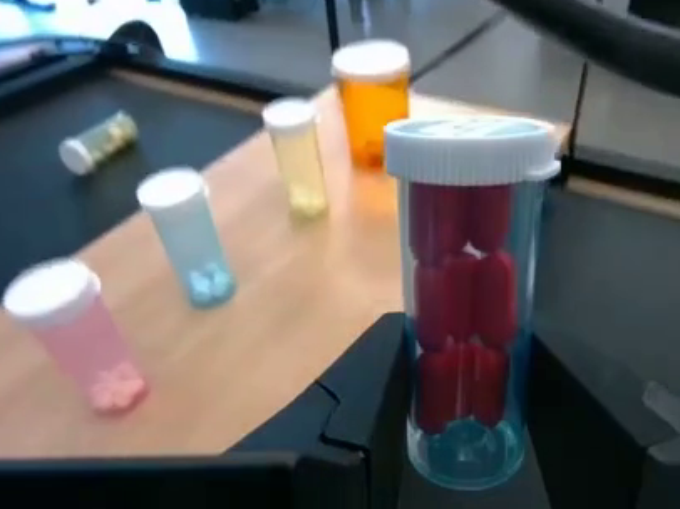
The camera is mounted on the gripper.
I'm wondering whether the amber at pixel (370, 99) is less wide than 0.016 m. no
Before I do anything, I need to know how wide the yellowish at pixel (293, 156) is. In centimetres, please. I'd estimate 2.4 cm.
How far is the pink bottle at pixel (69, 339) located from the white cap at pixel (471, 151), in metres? Around 0.178 m, point to point.
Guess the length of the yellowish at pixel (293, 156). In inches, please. Roughly 2.6 in at its longest.
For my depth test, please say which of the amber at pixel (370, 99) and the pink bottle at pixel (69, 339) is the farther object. The farther one is the amber.
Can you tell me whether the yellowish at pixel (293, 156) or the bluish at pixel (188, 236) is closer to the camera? Pretty sure it's the bluish.
